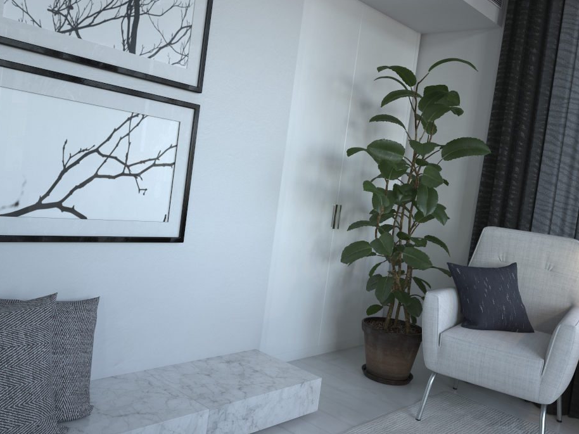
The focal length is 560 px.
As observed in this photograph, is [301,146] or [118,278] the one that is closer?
[118,278]

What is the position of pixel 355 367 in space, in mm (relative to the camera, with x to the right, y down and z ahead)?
(343, 780, 2936)

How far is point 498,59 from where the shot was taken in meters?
3.04

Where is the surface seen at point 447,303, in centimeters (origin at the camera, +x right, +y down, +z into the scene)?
(67, 37, 239)

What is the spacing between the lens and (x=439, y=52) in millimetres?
3275

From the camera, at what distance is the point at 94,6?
5.70 ft

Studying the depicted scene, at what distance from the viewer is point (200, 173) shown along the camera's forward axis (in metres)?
2.16

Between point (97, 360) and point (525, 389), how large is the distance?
157 centimetres

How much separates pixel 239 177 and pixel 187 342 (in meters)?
0.69

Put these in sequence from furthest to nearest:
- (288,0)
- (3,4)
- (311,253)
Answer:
(311,253), (288,0), (3,4)

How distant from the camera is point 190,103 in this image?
6.74 ft

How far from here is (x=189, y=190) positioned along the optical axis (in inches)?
83.0

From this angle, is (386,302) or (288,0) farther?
(386,302)

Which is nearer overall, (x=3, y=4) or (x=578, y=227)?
(x=3, y=4)

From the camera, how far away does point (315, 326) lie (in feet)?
9.82

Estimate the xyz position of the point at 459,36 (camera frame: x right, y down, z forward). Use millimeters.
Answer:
(975, -1035, 3192)

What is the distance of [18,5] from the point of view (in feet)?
5.17

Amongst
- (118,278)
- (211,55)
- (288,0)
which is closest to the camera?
(118,278)

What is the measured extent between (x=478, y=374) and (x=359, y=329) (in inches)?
44.4

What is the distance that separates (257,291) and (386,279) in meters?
0.63

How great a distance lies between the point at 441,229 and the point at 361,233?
0.47m

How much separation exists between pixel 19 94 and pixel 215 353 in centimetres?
127

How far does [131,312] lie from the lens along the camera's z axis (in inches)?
79.7
